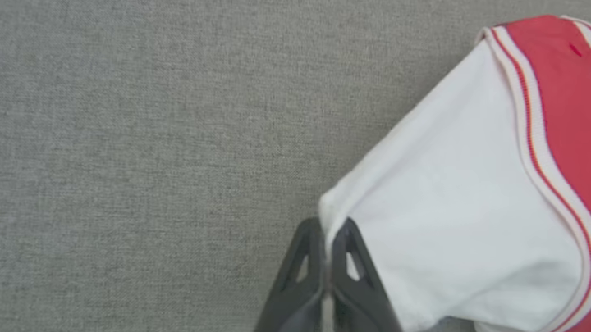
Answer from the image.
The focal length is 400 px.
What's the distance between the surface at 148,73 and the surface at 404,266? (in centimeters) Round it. 14 cm
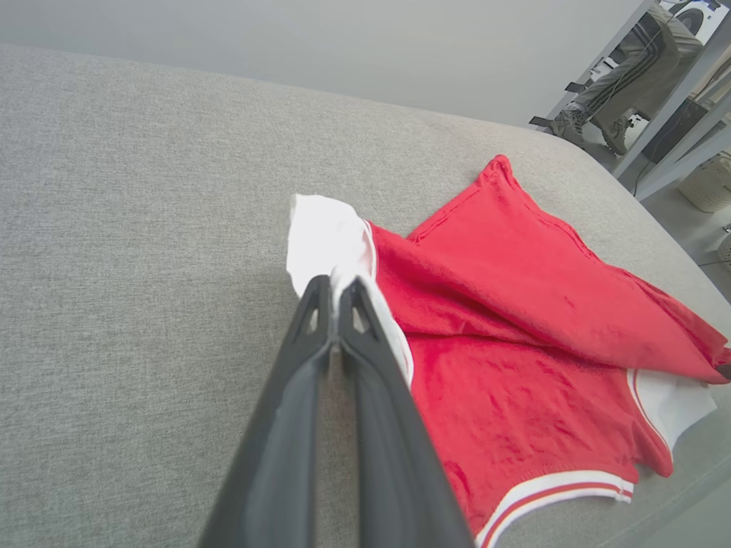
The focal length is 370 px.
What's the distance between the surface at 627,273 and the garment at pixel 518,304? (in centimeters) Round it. 20 cm
